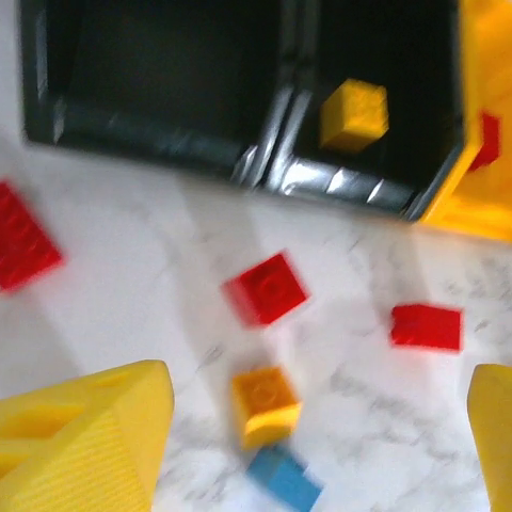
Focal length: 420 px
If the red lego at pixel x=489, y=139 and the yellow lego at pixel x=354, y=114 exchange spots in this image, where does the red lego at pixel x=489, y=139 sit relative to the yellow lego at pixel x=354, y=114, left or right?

left

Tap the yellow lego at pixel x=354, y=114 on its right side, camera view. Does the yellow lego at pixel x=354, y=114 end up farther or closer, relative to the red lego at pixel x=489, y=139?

farther

